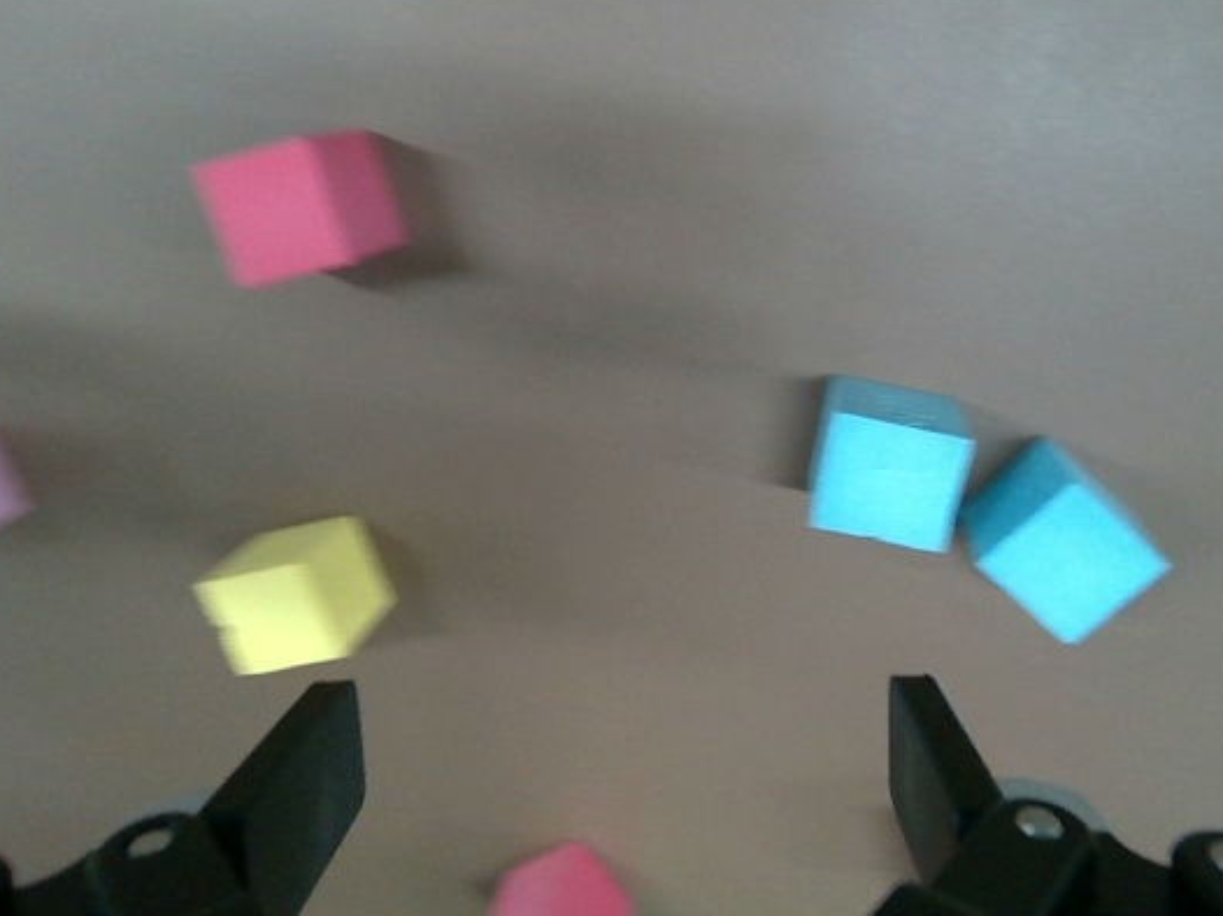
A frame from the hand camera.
> When the pink block near (296, 205) is moved to the teal block near (1056, 542), is the motion up or down in the image?
Down.
> The yellow cube near (296, 600) doesn't move. Which way, right or left, does the teal block near (1056, 542) need to travel in the image to reach it?
Left.
> Assuming the camera doesn't move, which way should the pink block near (296, 205) be pushed sideways so it sits in the horizontal centre of the image?
Right.
